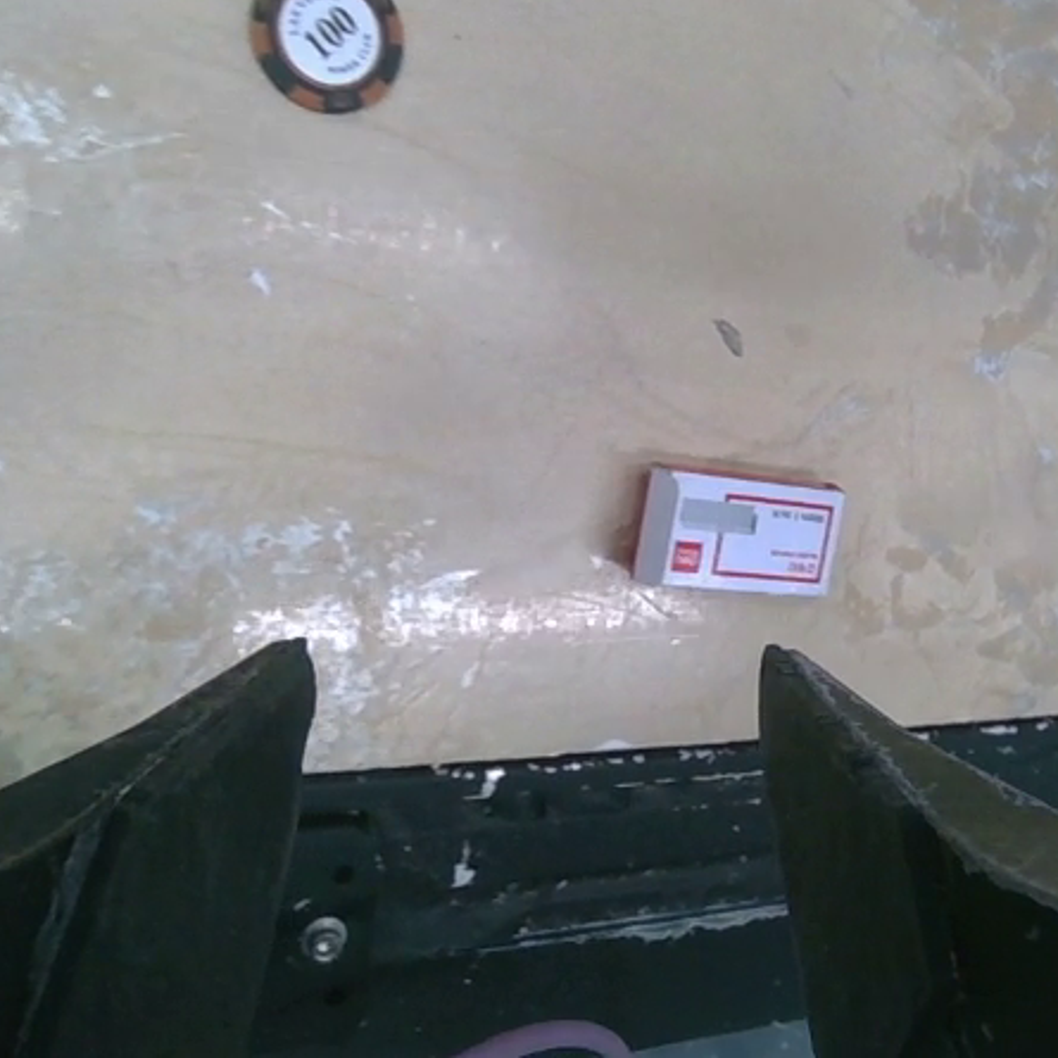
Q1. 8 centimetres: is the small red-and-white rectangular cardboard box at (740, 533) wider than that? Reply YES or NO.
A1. NO.

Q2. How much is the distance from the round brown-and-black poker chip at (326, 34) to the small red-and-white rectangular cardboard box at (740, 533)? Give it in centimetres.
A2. It comes to 19.0 centimetres.

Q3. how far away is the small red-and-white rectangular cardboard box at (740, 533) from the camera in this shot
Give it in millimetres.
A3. Roughly 332 millimetres from the viewpoint.

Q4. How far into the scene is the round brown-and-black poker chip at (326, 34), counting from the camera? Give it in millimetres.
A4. I'd estimate 270 millimetres.

